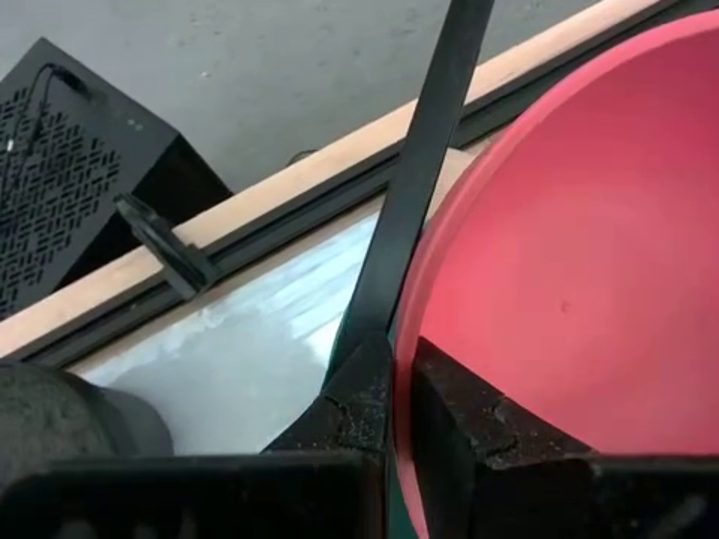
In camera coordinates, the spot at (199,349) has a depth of 28.4cm.
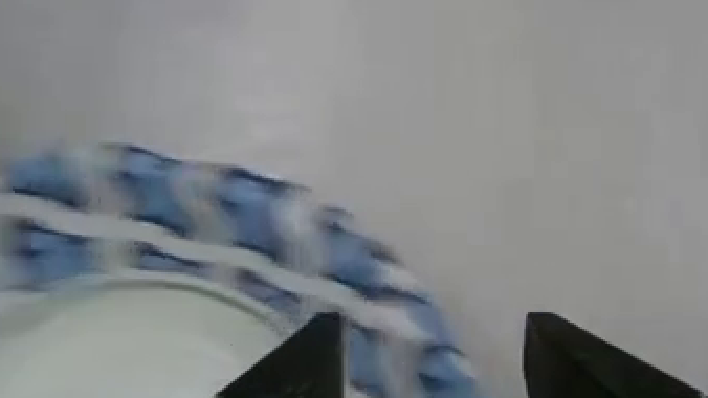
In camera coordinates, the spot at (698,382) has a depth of 18.2cm.
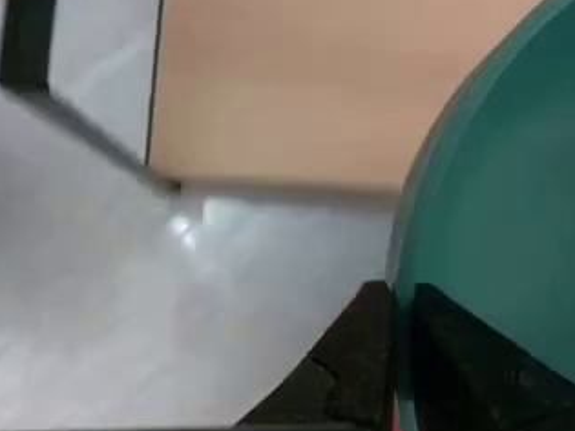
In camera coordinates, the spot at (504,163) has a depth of 12.9cm.
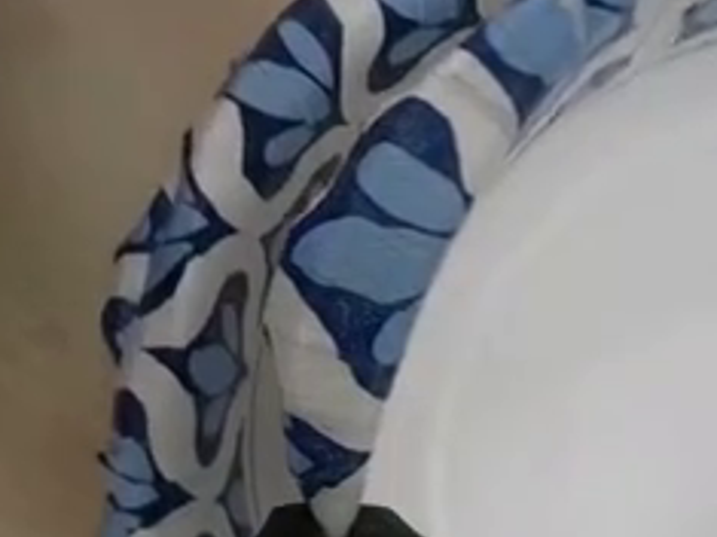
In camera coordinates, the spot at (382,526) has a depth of 9.7cm.
